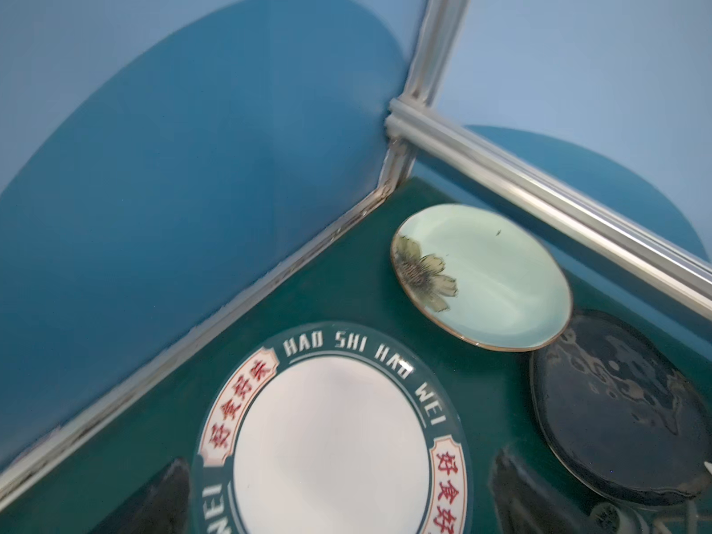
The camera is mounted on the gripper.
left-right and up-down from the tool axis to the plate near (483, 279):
16.7 cm to the right / 4.6 cm down
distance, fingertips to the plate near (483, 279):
30.1 cm
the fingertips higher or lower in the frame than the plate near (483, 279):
lower
